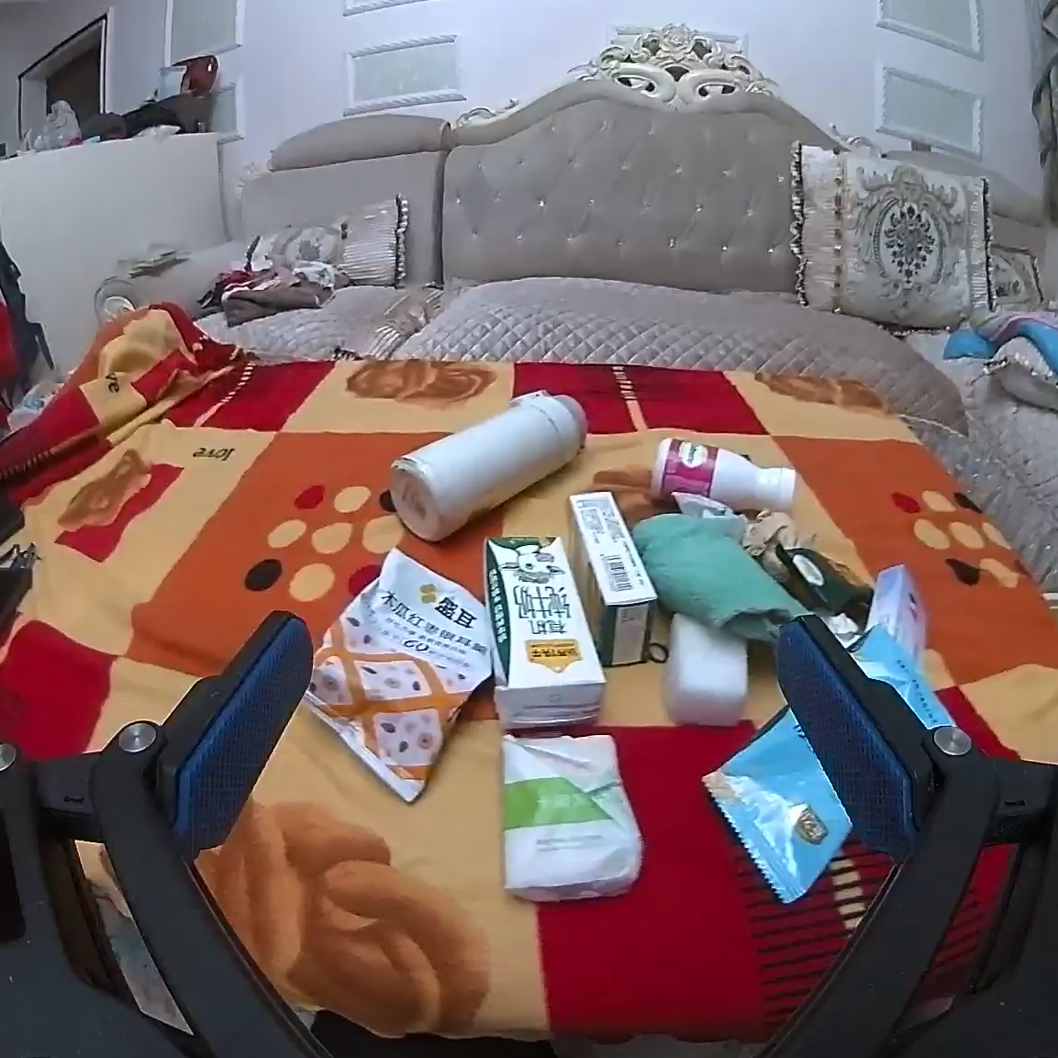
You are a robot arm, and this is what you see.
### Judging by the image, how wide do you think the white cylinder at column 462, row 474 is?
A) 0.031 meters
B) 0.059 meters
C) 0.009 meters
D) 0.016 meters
B

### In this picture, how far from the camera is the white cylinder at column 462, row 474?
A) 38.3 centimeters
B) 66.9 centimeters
A

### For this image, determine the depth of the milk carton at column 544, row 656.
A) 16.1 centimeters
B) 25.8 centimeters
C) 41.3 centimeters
B

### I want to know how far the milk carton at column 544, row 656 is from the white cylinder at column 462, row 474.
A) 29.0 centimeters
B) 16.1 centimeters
B

